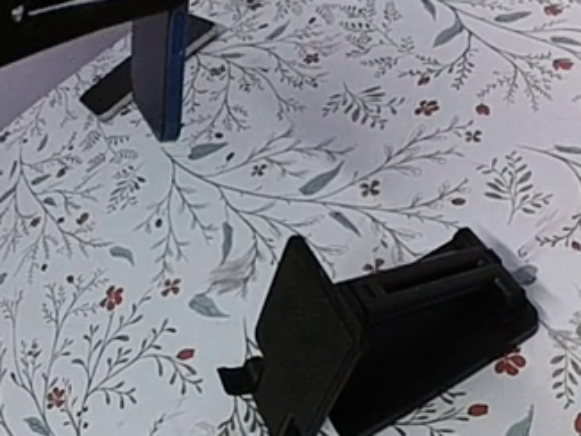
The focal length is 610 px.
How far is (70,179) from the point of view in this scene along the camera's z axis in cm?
50.9

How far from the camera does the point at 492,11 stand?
462 millimetres

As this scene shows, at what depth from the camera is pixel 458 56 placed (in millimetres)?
436

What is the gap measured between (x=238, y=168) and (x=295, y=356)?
0.655ft

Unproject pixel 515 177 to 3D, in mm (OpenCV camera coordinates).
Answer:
(133, -26, 345)

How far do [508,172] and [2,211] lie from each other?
0.43 metres

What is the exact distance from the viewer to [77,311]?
1.310 feet

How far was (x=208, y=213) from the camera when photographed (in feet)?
1.36

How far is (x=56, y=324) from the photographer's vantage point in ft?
1.31

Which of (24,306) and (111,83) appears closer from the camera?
(24,306)

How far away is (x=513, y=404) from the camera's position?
0.26m

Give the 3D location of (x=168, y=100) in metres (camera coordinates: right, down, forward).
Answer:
(-0.049, -0.048, 0.241)

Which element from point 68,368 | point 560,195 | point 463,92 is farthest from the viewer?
point 463,92

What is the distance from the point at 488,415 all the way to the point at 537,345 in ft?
0.14

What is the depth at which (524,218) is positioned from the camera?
1.063ft

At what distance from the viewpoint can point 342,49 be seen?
0.49m

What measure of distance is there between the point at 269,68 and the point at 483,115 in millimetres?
198

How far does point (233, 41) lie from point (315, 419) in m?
0.41

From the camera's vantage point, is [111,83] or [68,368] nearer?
[68,368]

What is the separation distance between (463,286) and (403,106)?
7.25 inches

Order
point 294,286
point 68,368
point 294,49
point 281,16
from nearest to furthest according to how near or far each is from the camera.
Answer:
point 294,286 < point 68,368 < point 294,49 < point 281,16

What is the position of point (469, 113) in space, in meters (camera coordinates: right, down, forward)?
(0.119, -0.071, 0.393)

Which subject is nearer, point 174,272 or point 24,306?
point 174,272
